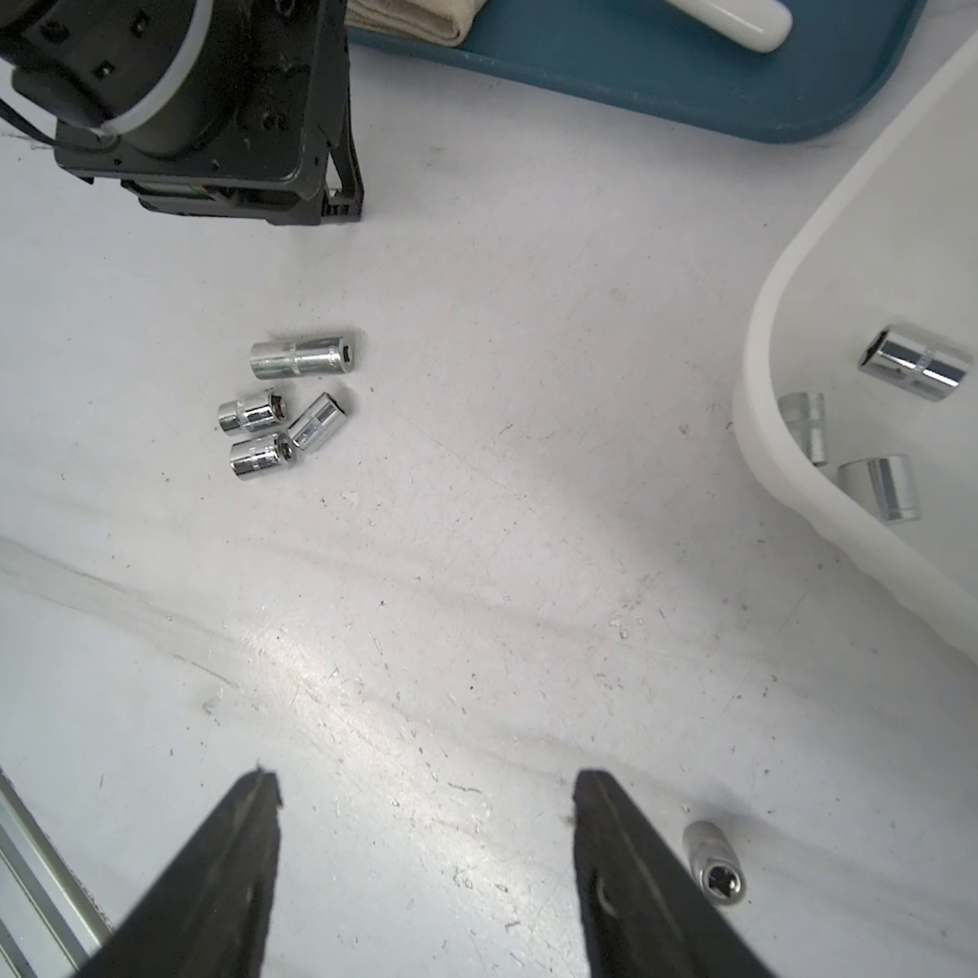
In gripper-forward terms, how far away is the small socket at pixel [248, 416] from the tips? (in cm) Reply in plain English. Answer: 18.7 cm in the pointing direction.
The small socket at pixel [248, 416] left of the gripper? Answer: yes
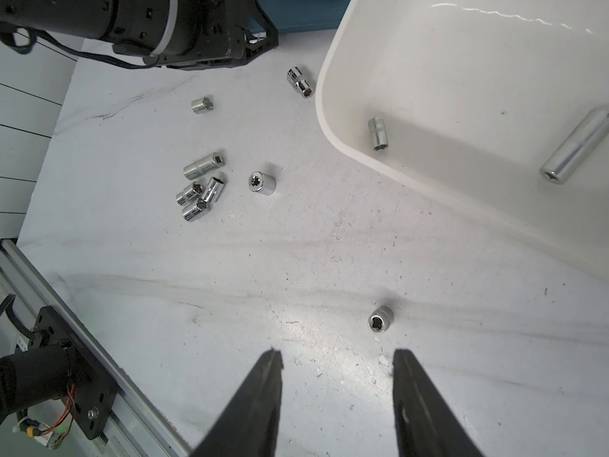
In gripper-forward terms, how far away is the small socket at pixel [295, 78] from the tips? (in cm) Reply in plain English. Answer: 24.6 cm in the pointing direction.
The small socket at pixel [295, 78] left of the gripper? Answer: yes
